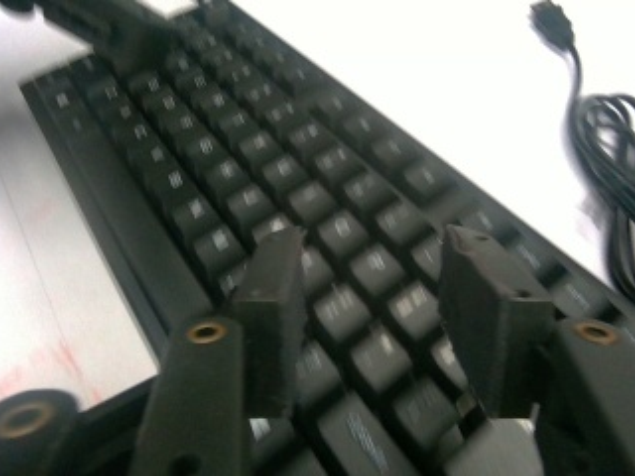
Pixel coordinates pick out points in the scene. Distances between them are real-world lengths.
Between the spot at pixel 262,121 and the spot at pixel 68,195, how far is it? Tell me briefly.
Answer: 3.8 in or so.
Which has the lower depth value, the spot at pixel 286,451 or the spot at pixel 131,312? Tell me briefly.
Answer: It's the spot at pixel 286,451.
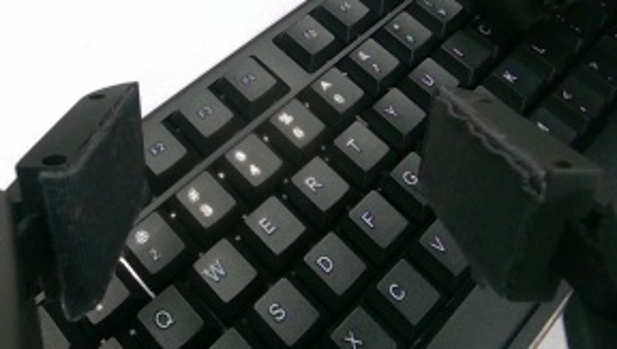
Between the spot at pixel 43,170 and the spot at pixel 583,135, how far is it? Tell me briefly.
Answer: 6.5 in or so.
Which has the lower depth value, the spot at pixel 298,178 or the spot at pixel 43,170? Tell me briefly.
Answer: It's the spot at pixel 43,170.
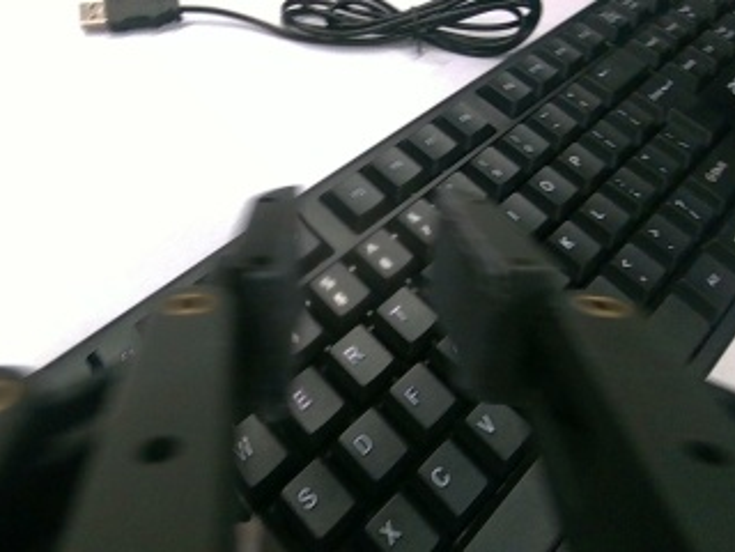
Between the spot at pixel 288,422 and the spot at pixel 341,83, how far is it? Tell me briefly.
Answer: 6.2 in or so.
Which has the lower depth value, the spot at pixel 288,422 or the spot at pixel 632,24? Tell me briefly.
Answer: It's the spot at pixel 288,422.
